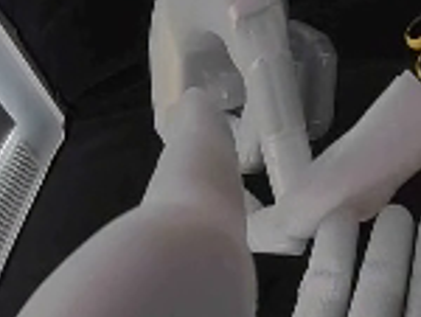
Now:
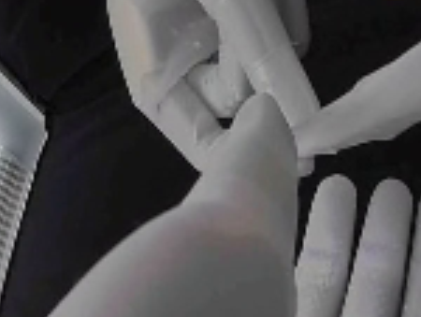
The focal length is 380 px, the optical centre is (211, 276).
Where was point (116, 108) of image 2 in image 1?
[133, 127]
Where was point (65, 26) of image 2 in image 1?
[98, 34]
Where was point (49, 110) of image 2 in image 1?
[69, 112]
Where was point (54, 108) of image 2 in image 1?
[75, 111]
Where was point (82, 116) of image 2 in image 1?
[100, 126]
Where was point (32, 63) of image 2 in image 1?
[60, 62]
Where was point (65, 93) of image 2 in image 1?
[88, 100]
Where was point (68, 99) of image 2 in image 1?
[90, 106]
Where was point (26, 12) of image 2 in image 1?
[62, 11]
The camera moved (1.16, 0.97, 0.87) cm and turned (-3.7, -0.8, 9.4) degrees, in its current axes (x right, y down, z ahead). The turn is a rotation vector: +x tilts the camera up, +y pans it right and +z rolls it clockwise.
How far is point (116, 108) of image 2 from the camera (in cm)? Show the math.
Same point in image 1: (133, 127)
Lens distortion: too large to triangulate
Depth by eye ≈ 117.3 cm
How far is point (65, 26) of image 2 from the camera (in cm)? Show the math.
Same point in image 1: (98, 34)
Lens distortion: too large to triangulate
Depth by eye ≈ 113.9 cm
